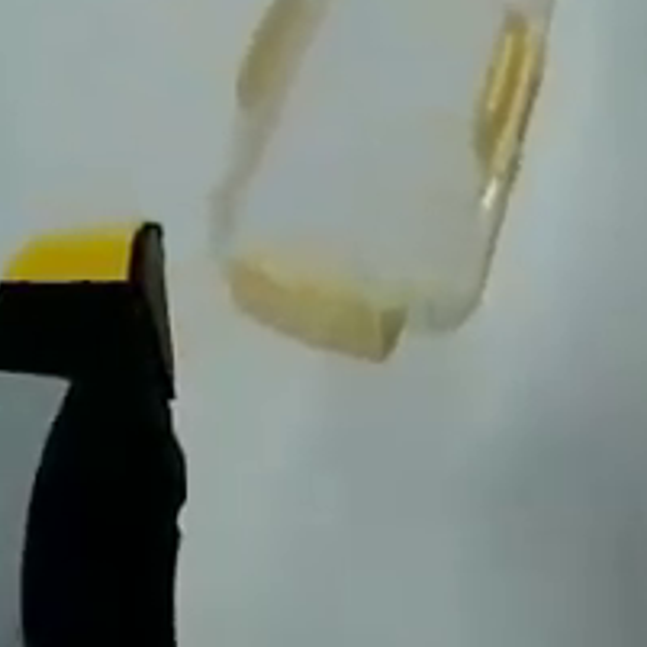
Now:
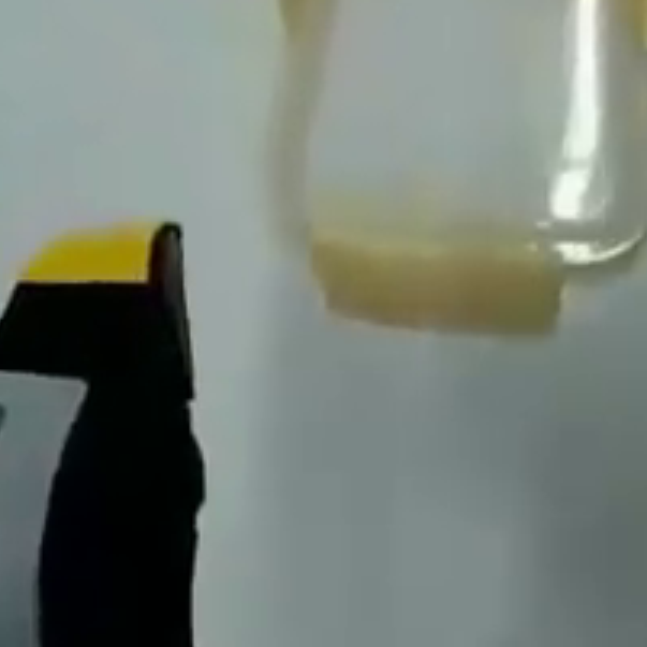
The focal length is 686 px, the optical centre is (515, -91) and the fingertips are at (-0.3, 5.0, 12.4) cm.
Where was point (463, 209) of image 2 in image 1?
[351, 267]
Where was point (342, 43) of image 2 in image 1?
[283, 131]
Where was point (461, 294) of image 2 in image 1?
[342, 328]
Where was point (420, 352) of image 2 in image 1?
[318, 368]
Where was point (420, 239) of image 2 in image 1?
[319, 284]
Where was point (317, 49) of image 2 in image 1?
[263, 134]
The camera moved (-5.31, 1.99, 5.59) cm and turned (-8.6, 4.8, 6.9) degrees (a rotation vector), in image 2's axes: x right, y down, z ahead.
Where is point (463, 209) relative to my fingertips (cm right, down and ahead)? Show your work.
In image 1: (351, 267)
Lens distortion: too large to triangulate
Estimated depth ≈ 17.3 cm
Right of the camera ≈ -1.4 cm
Down from the camera ≈ 8.1 cm
From the fingertips = (right, down, depth) - fingertips = (-1.4, 8.1, 17.3) - (-0.3, 5.0, 12.4) = (-1.1, 3.1, 4.9) cm
If I closed now, would that point be between the fingertips? no
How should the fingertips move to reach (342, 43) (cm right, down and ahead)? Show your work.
In image 1: (283, 131)
Lens distortion: too large to triangulate
Estimated depth ≈ 20.4 cm
Right of the camera ≈ -5.3 cm
Down from the camera ≈ 4.1 cm
From the fingertips = (right, down, depth) - fingertips = (-5.3, 4.1, 20.4) - (-0.3, 5.0, 12.4) = (-5.0, -0.9, 8.0) cm
If I closed now, would that point be between the fingertips? no
